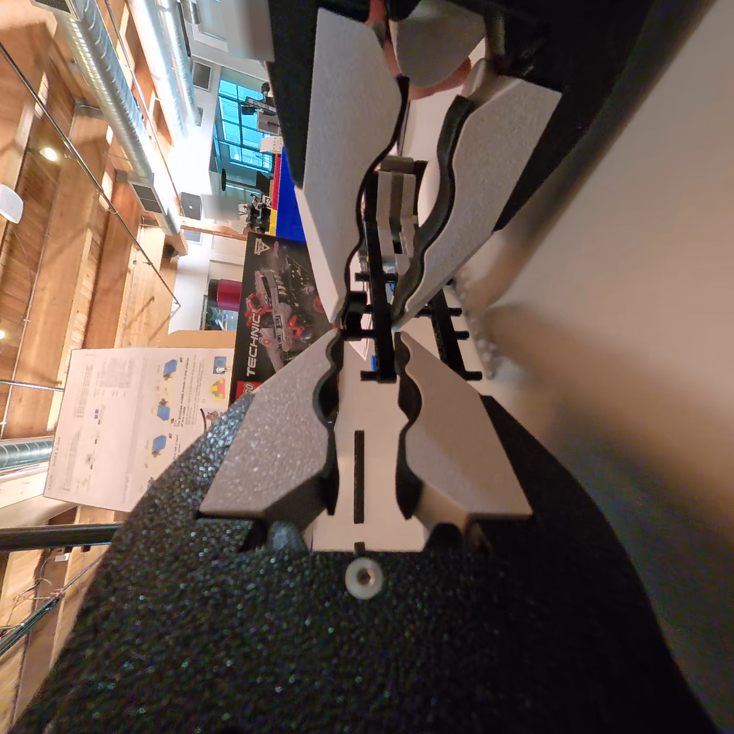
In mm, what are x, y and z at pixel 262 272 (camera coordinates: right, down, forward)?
(-150, -134, 439)

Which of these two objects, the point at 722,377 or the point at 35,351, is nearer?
the point at 722,377

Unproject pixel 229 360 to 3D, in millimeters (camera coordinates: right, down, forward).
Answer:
(-237, -12, 532)

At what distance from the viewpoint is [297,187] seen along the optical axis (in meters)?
0.102

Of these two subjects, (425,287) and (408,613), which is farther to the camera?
(425,287)

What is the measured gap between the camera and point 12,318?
3345 mm

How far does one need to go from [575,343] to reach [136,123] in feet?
18.523

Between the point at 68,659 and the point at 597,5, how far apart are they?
6.48 inches

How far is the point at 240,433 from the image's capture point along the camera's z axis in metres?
0.082

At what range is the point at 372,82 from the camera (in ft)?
0.269

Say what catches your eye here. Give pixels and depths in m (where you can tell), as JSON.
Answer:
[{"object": "silver duct", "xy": [107, 79], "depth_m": 3.235}, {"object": "blue panel", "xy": [288, 198]}, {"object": "dark box", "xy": [274, 302], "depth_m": 0.434}, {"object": "white printed sheet", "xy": [119, 417], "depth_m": 0.554}, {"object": "white counter", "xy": [595, 278], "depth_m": 0.100}, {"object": "black beam", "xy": [383, 317], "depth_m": 0.145}]

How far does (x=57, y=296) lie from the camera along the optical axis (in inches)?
144.99

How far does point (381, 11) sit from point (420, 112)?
0.190 m

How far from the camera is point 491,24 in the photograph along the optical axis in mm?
81

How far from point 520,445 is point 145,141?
587.5 centimetres

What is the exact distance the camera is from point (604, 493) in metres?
0.092

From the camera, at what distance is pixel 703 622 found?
0.070 meters

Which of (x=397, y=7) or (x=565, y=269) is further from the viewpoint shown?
(x=565, y=269)
